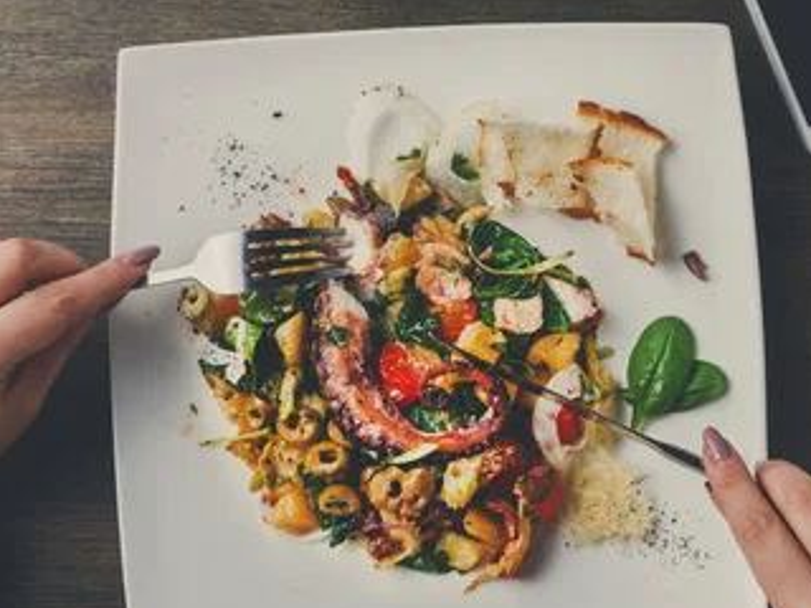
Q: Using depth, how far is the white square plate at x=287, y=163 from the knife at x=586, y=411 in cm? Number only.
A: 16.2
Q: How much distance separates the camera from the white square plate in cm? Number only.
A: 65.7
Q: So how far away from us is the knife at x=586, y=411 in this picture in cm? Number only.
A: 63.8
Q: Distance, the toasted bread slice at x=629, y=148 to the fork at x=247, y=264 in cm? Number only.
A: 16.4
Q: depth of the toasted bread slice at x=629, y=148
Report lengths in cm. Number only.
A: 65.4
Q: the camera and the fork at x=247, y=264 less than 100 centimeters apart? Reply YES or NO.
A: YES.
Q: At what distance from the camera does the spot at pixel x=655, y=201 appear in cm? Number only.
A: 65.7
